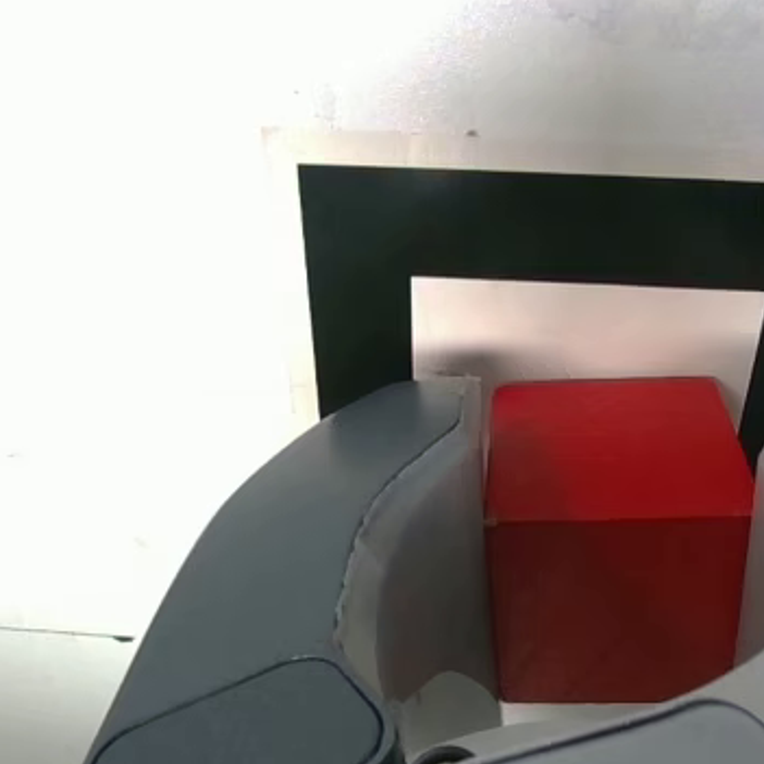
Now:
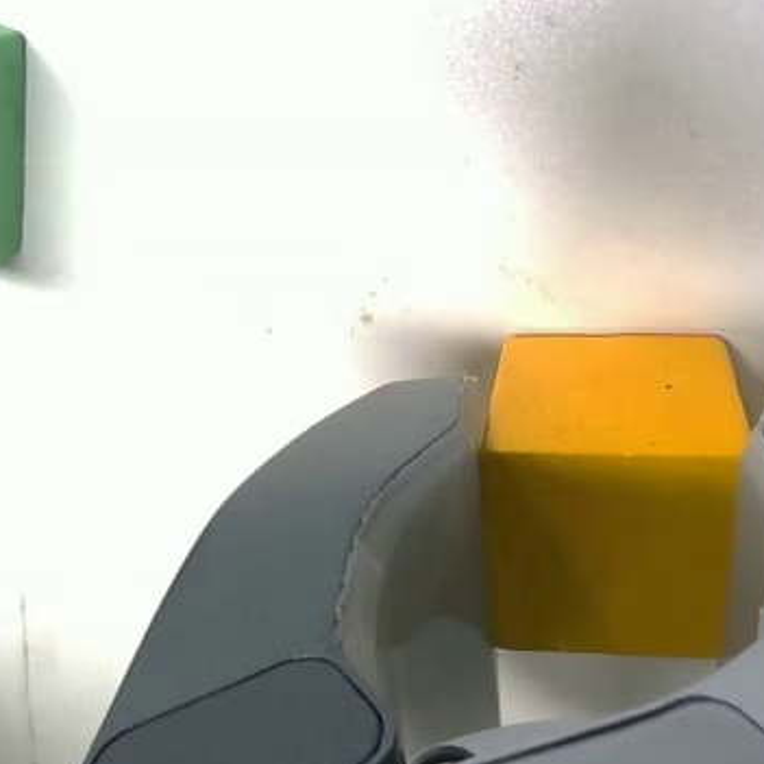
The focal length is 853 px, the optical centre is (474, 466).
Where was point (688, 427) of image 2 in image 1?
moved
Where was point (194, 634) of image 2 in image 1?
on the gripper
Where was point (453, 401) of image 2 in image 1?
moved
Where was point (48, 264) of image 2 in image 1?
out of view
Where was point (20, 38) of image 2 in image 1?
out of view
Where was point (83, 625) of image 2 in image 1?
out of view
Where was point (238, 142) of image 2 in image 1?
out of view
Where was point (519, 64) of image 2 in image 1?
out of view
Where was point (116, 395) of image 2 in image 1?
out of view
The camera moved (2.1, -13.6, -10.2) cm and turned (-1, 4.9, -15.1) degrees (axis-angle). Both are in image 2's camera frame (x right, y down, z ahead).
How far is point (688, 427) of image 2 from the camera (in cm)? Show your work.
Match in image 1: it moved, so can't triangulate
Depth by eye: about 12.1 cm
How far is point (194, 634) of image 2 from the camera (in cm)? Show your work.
Match in image 1: it moves with the camera, so can't triangulate
Depth by eye: about 8.0 cm
